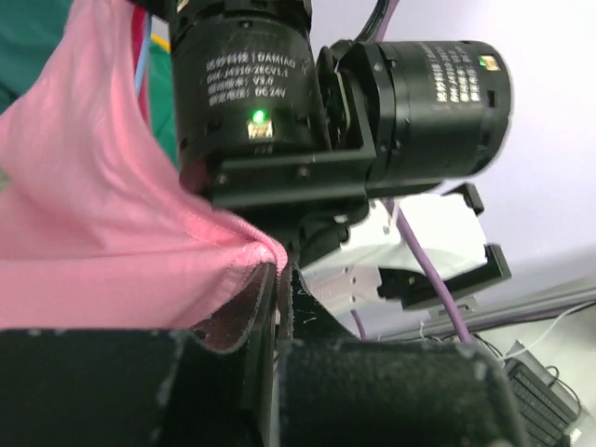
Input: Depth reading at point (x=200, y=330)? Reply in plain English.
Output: Point (x=200, y=330) is at a depth of 7.8 cm.
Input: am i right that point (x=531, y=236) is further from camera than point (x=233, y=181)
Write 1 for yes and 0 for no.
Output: 1
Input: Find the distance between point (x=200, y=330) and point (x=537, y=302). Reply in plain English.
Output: The Euclidean distance from point (x=200, y=330) to point (x=537, y=302) measures 77.8 cm.
